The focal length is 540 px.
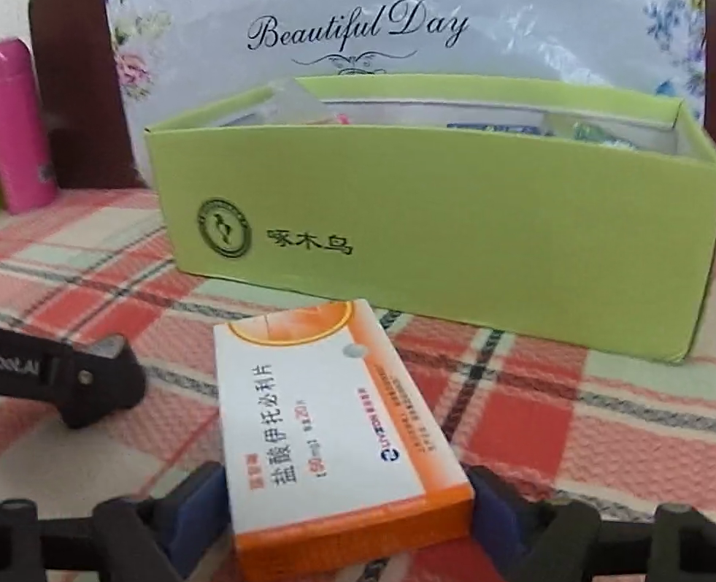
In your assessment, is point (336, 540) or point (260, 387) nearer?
point (336, 540)

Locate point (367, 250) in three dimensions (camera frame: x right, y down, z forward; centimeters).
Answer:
(0.4, -1.8, 24.4)

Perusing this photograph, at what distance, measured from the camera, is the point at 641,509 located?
0.146 meters

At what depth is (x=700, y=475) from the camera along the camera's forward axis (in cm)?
15.3

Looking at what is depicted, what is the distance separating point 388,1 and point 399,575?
341 mm

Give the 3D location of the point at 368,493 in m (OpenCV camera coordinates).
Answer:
(0.003, 0.048, 0.122)

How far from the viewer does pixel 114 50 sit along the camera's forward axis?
44.0cm

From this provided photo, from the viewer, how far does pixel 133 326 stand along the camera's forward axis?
26.3 cm

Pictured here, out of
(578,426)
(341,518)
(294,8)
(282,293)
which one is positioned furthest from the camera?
(294,8)

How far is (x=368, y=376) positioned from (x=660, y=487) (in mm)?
106

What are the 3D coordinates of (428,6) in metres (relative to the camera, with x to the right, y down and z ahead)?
(0.047, -0.190, 0.324)

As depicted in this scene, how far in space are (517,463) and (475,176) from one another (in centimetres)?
10.6

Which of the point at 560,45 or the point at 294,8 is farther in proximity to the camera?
the point at 294,8

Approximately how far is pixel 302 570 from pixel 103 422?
0.396 feet

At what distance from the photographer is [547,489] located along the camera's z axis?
6.20 inches

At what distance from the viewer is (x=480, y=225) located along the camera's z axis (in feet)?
0.696

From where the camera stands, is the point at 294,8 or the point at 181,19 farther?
the point at 181,19

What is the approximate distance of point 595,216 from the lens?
187mm

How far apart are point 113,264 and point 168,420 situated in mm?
170

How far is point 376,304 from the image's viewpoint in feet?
0.849

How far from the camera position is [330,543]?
0.383 feet

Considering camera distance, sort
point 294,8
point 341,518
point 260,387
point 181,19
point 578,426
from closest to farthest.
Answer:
point 341,518 → point 260,387 → point 578,426 → point 294,8 → point 181,19

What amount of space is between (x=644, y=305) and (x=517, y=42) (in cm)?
20.2
